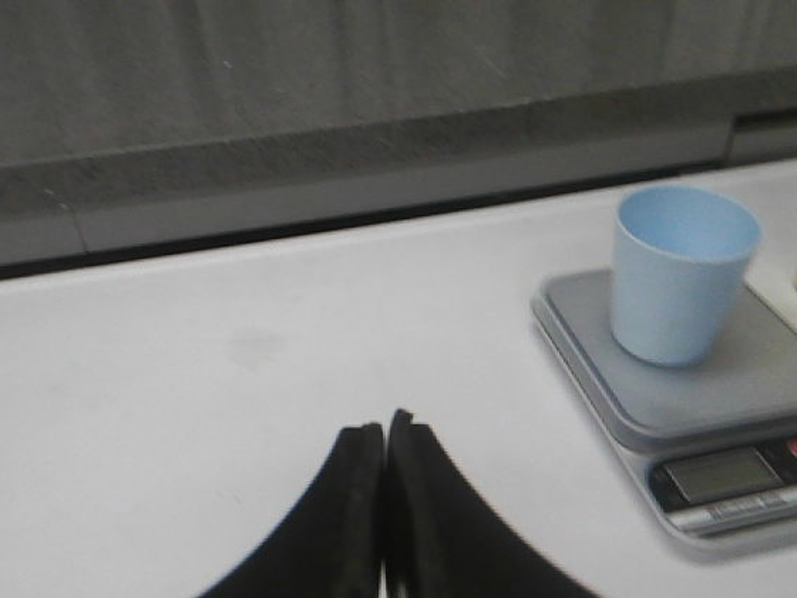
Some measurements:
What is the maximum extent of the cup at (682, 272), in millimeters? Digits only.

105

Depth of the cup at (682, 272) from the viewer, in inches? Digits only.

14.3

